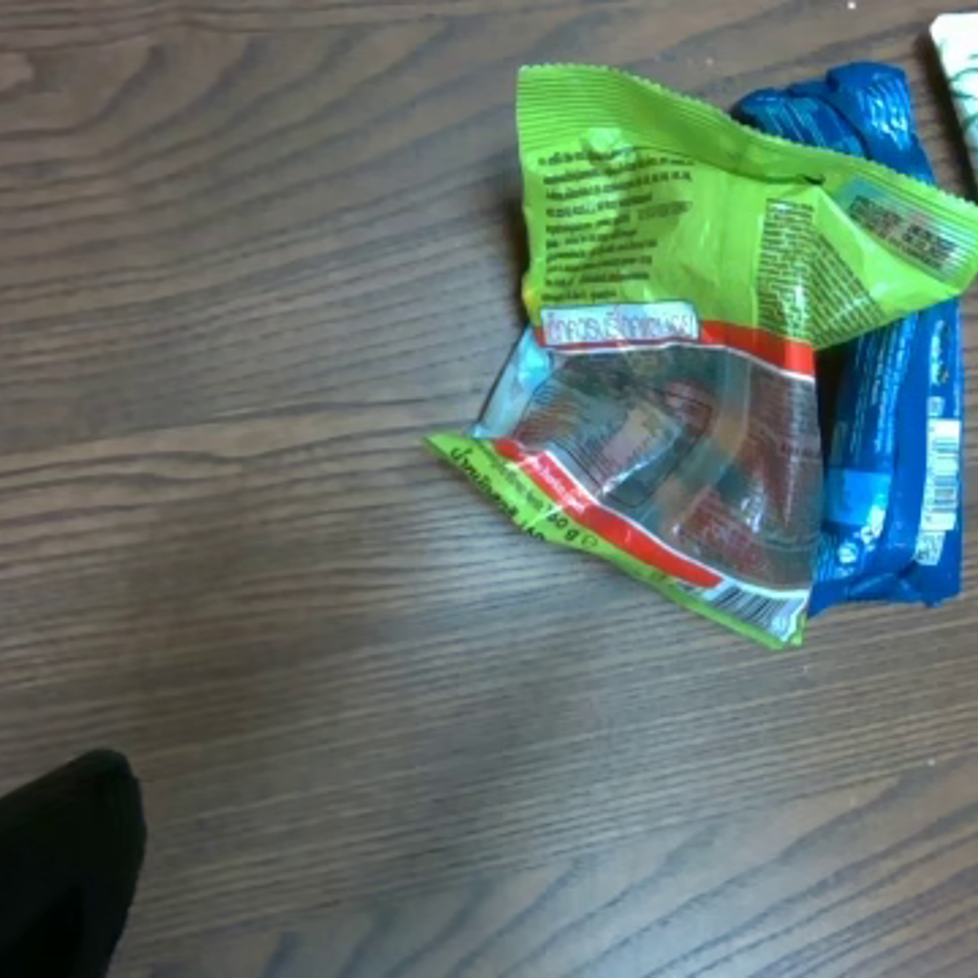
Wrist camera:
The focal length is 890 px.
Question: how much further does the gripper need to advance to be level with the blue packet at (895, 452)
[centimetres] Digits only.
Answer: 18.6

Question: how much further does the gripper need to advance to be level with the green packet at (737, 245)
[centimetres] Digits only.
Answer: 18.0

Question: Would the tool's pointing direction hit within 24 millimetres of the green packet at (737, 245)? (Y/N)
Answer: N

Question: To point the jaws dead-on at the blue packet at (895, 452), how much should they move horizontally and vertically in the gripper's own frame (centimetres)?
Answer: right: 9.6, down: 4.0

